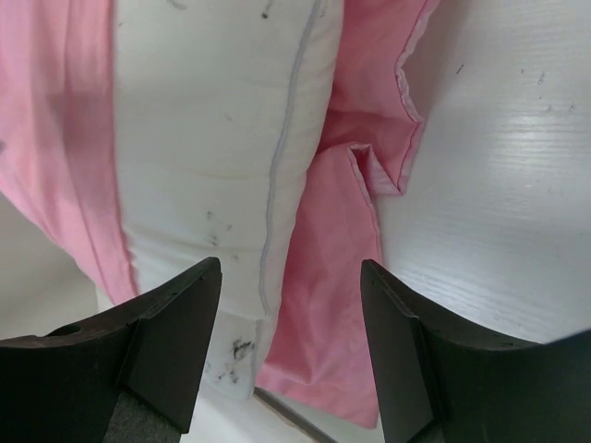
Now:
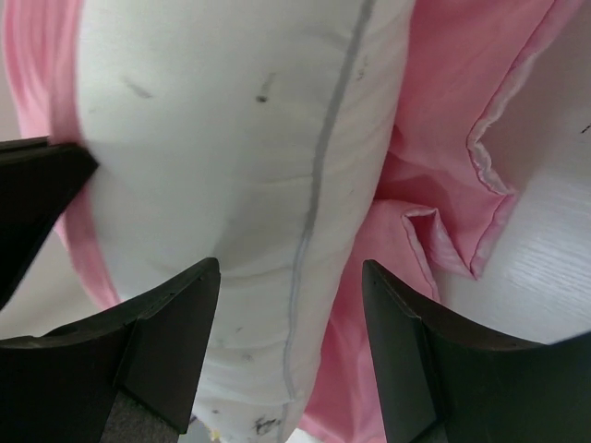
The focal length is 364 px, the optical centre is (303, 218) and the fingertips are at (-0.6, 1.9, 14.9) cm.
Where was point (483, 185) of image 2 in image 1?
[404, 110]
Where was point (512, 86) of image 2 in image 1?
[417, 33]
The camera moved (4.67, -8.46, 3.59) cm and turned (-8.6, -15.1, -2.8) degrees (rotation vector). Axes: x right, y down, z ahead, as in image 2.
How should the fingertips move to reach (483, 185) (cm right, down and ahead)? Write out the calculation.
Match in image 1: (404, 110)
Lens distortion: small
Without the rotation = (404, 110) rotated by (8.6, 15.1, 2.8) degrees = (537, 37)
Parallax in y = 37 − 185 = -148 px
Pixels from centre = 37 − 218 = -181 px
Depth = (focal length × move down − pixels from centre × move ahead) ÷ parallax = (364 × (-8.46) − (-181) × 3.59) ÷ (-148) = (-3079.44 − (-649.79)) ÷ (-148) = -2429.65 ÷ (-148) = 16.4 cm
Right of the camera = (x − centre x) × depth ÷ focal length = (483 − 303) × 16.4 ÷ 364 = 8.1 cm
Down from the camera = (y − centre y) × depth ÷ focal length = (185 − 218) × 16.4 ÷ 364 = -1.5 cm
From the fingertips = (right, down, depth) − fingertips = (8.1, -1.5, 16.4) − (-0.6, 1.9, 14.9) = (8.7, -3.4, 1.5) cm
Between the fingers? no
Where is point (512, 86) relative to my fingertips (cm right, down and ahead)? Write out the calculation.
Match in image 1: (417, 33)
Lens distortion: small
Without the rotation = (417, 33) rotated by (8.6, 15.1, 2.8) degrees = (568, -67)
Parallax in y = -67 − 86 = -153 px
Pixels from centre = -67 − 218 = -285 px
Depth = (focal length × move down − pixels from centre × move ahead) ÷ parallax = (364 × (-8.46) − (-285) × 3.59) ÷ (-153) = (-3079.44 − (-1023.15)) ÷ (-153) = -2056.29 ÷ (-153) = 13.4 cm
Right of the camera = (x − centre x) × depth ÷ focal length = (512 − 303) × 13.4 ÷ 364 = 7.7 cm
Down from the camera = (y − centre y) × depth ÷ focal length = (86 − 218) × 13.4 ÷ 364 = -4.9 cm
From the fingertips = (right, down, depth) − fingertips = (7.7, -4.9, 13.4) − (-0.6, 1.9, 14.9) = (8.3, -6.8, -1.5) cm
Between the fingers? no
